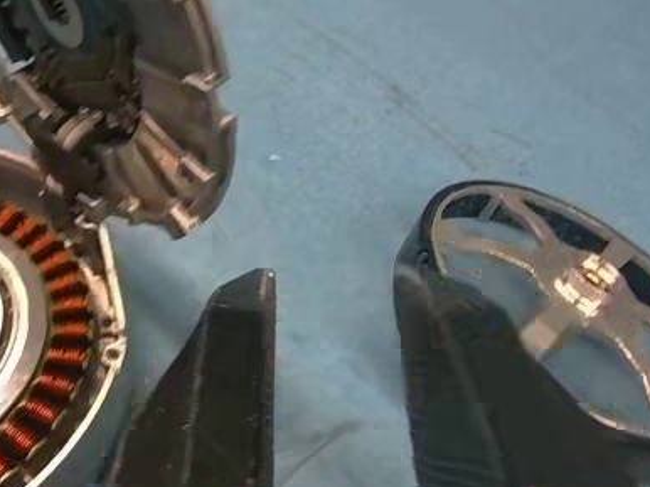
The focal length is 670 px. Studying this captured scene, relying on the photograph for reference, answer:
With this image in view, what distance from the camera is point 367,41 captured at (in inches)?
9.80

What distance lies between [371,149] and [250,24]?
0.07 metres

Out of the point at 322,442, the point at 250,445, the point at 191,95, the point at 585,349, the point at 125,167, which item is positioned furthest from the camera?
the point at 585,349

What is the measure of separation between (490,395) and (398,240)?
0.13 metres

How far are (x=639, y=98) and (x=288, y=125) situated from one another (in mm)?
142

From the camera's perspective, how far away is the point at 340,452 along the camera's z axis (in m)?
0.16

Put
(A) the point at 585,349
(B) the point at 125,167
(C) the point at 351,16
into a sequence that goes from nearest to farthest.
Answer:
(B) the point at 125,167
(A) the point at 585,349
(C) the point at 351,16

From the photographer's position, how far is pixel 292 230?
193mm

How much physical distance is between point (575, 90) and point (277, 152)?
0.407ft

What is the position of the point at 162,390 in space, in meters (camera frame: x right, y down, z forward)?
(-0.018, 0.016, 0.073)

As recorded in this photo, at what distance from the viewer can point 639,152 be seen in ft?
0.81

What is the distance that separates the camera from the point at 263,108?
218mm

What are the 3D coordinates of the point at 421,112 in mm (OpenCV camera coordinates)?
(33, -46, 233)

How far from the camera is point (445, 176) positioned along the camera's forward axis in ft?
0.72

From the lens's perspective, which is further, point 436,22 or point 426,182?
point 436,22

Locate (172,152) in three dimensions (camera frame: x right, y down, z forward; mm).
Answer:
(-26, -15, 111)

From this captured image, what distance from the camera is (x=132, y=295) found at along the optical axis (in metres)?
0.17

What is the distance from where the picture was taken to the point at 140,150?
116mm

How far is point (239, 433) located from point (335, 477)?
98mm

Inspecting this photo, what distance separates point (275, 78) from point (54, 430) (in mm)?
144

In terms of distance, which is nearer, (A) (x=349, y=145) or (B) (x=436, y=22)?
(A) (x=349, y=145)

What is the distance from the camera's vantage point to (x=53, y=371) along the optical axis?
0.424 feet

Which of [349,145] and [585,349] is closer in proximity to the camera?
[585,349]
